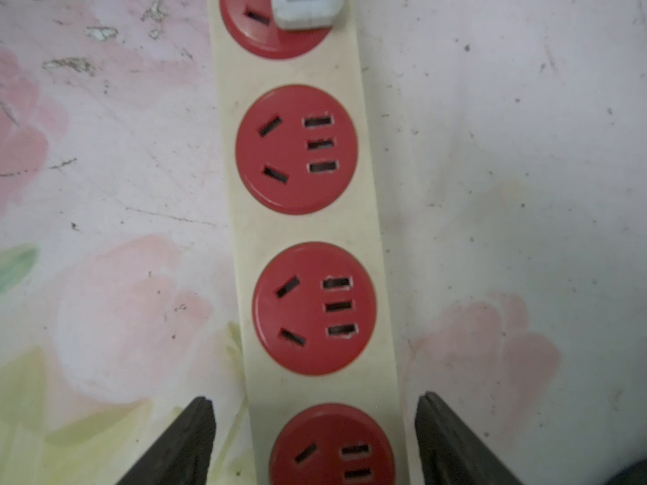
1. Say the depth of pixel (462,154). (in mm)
122 millimeters
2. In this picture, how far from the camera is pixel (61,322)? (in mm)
114 millimeters
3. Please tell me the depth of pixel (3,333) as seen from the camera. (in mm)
113 millimeters
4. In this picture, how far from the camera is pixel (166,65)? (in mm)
118 millimeters
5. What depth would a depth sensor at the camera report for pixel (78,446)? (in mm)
113 millimeters
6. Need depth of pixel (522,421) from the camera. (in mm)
120 millimeters
